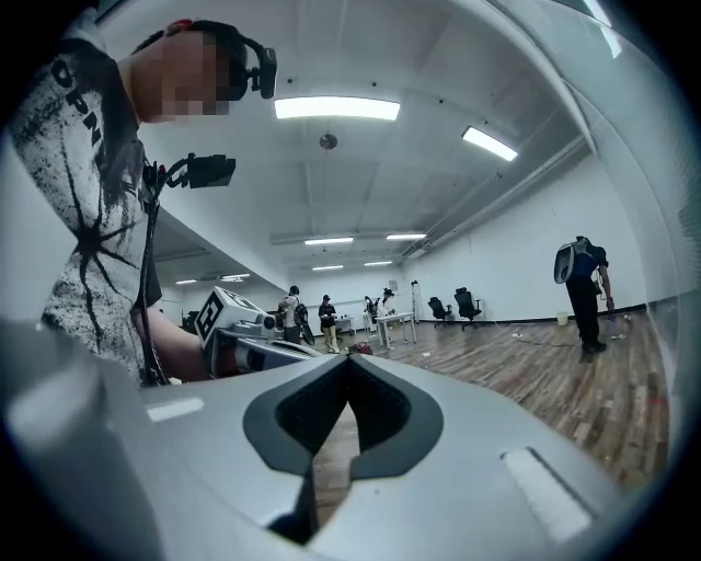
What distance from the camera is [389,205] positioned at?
13.987 ft

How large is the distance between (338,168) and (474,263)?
4.251 metres

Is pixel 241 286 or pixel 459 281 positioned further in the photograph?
pixel 241 286

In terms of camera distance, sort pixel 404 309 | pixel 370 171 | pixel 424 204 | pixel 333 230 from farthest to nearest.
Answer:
1. pixel 404 309
2. pixel 333 230
3. pixel 424 204
4. pixel 370 171

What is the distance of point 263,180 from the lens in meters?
2.855

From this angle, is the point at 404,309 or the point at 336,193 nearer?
the point at 336,193

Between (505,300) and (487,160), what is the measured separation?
3286 millimetres

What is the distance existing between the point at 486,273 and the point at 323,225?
472.9cm

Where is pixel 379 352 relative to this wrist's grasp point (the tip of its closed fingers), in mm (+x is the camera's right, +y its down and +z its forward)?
(648, 1701, 3495)

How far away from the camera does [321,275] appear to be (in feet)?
21.410

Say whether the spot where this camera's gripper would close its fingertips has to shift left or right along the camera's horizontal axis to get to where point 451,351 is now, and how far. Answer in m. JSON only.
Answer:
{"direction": "right", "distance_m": 1.838}

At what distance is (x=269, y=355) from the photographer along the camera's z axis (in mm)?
149

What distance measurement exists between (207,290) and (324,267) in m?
4.823

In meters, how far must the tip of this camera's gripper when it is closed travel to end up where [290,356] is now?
0.068

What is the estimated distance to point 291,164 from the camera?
2682mm

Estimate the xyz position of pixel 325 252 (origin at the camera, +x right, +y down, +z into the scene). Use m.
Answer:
(-0.997, -0.911, 6.355)

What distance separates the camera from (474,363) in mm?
1893

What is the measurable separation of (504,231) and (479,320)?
248.3 centimetres

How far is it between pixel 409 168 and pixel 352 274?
14.502ft

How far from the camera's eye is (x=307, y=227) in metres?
4.758

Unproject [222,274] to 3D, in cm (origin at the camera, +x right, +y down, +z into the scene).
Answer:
(-489.3, -5.9, 541.0)

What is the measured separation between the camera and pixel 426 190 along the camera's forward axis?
3754 millimetres

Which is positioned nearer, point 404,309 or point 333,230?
point 333,230

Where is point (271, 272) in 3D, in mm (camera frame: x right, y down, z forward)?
(-2337, -109, 4553)

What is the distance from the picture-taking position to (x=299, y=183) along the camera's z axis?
3.172m

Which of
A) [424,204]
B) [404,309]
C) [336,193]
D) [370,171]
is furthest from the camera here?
[404,309]

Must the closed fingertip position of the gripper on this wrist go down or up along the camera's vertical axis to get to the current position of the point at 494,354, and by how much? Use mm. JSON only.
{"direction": "down", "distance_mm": 1136}
